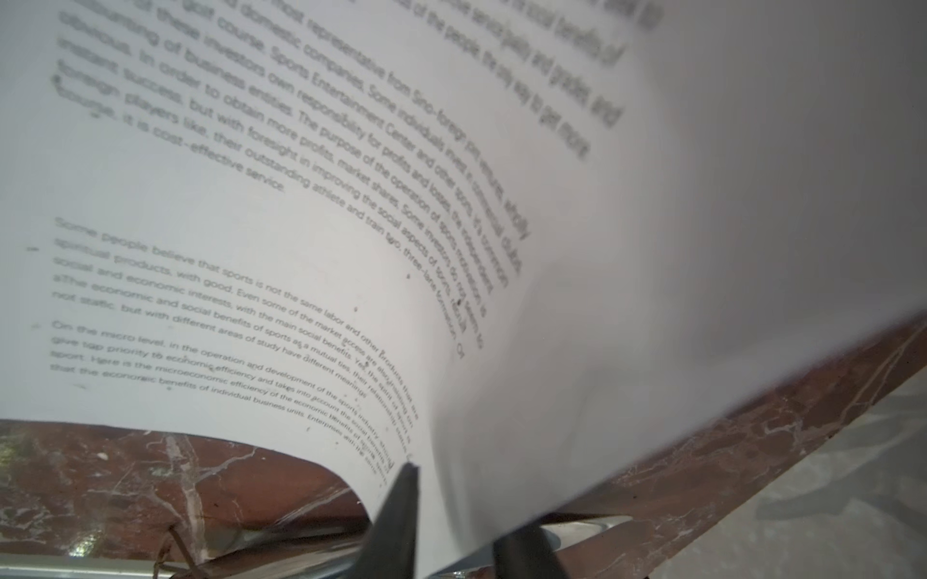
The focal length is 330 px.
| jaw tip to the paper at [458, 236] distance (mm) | 73 |
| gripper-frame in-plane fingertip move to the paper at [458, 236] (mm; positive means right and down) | 4, -51 |
